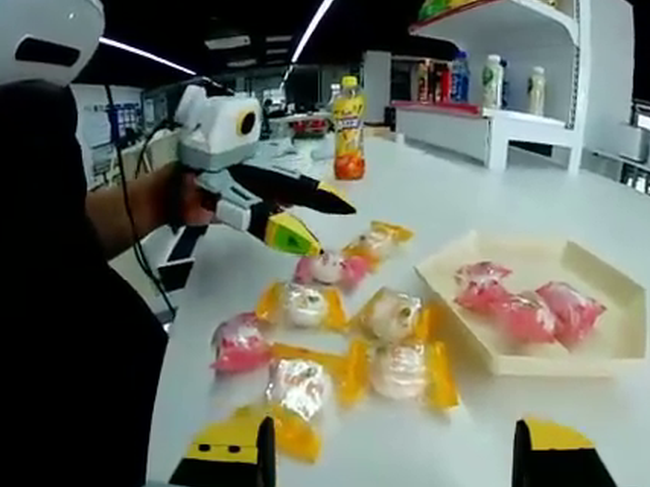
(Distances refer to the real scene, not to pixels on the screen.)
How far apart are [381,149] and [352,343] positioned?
921mm

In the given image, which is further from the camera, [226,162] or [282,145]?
[282,145]

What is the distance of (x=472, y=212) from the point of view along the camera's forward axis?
1.478 feet

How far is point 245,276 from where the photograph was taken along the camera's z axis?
325 mm

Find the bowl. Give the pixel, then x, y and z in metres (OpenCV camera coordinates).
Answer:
[608,344], at (0.212, 0.076, 0.164)

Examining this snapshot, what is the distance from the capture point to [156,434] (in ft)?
0.508

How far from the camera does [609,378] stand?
142 millimetres

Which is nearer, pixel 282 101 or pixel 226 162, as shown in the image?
pixel 226 162

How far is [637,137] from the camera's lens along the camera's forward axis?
4.519 ft

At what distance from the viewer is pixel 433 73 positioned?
117.1cm

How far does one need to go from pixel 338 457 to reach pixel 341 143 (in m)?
0.577

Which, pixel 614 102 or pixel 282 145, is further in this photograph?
pixel 614 102

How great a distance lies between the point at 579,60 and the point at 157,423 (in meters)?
1.194

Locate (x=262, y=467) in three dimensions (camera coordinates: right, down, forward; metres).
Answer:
(-0.021, 0.063, 0.074)

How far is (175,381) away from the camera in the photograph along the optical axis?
0.647 feet

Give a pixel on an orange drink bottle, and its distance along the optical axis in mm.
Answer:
[347, 146], 623 mm

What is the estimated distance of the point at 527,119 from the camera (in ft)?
2.315

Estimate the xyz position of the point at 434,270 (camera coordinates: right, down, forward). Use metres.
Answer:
(0.091, 0.022, 0.257)

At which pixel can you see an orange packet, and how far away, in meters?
(296, 390), 0.164 meters

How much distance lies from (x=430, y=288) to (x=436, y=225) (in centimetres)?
20.1
